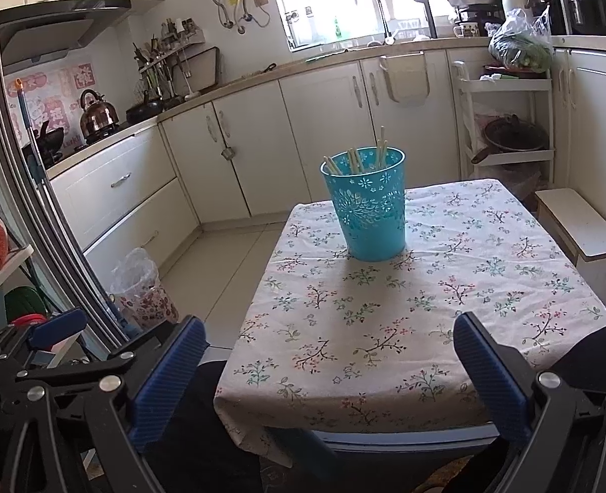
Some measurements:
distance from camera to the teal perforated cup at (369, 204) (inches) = 17.1
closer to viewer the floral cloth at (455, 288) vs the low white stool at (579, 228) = floral cloth
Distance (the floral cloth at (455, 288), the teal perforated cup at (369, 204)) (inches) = 6.8
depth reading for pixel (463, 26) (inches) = 39.0
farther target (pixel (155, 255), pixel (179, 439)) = pixel (155, 255)
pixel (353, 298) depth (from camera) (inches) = 17.2
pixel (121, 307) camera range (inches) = 40.7
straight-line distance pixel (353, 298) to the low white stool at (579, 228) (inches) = 27.6
